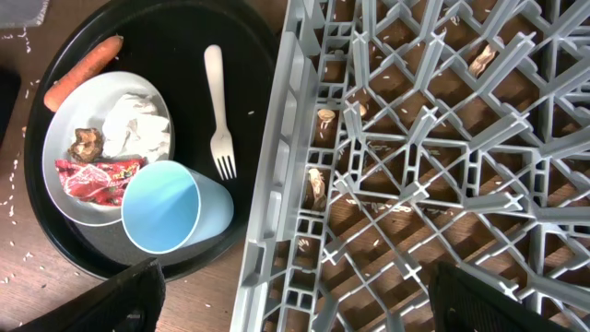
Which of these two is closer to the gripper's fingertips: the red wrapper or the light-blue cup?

light-blue cup

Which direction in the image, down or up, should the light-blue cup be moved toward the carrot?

up

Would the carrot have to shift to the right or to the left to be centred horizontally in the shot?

right

